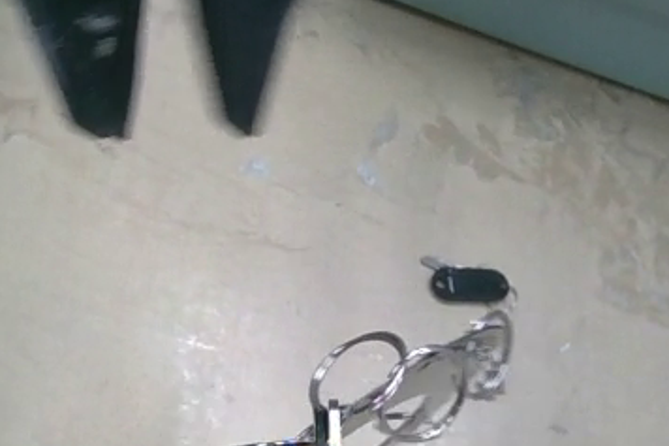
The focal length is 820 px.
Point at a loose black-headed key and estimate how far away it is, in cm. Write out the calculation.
Position in the image: (470, 285)
Edge pixels: (431, 278), (507, 293)
Span in the image = √((507 − 431)² + (293 − 278)²) = 77 px
Actual span ≈ 4.7 cm
Depth = focal length × actual span ÷ span in the image = 820 × 4.7 ÷ 77 = 50.1 cm
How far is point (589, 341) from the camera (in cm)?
49.4
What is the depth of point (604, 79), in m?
0.60
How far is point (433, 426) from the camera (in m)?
0.44
